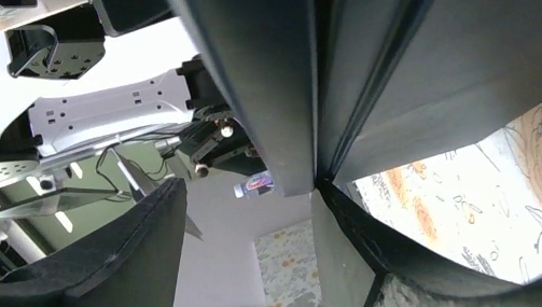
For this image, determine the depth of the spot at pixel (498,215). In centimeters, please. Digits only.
16.2

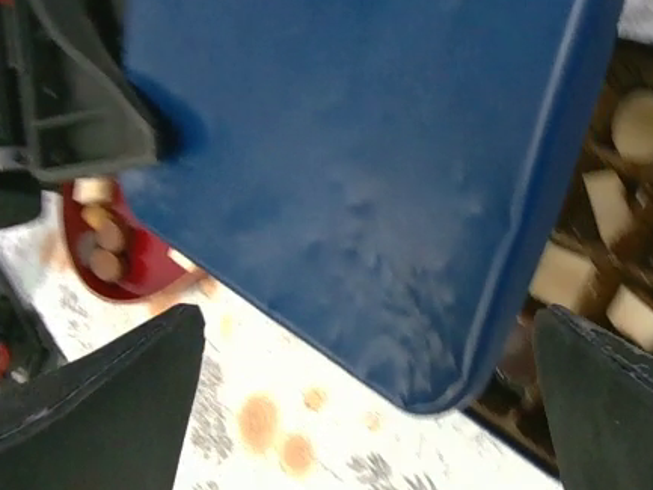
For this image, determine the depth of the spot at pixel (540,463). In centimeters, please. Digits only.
26.3

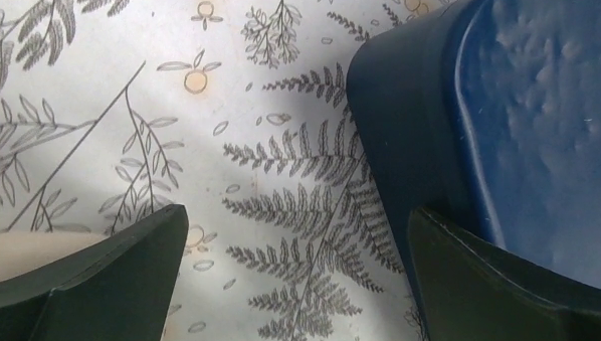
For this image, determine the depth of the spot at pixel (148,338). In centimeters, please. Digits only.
11.5

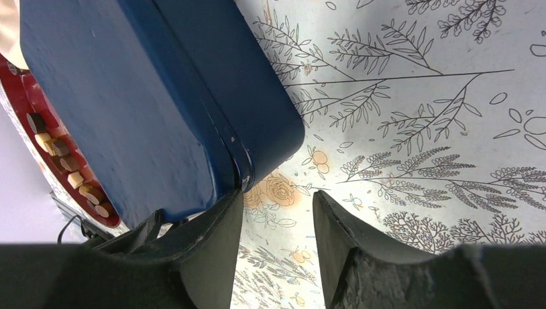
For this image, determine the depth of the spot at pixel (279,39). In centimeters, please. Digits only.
16.5

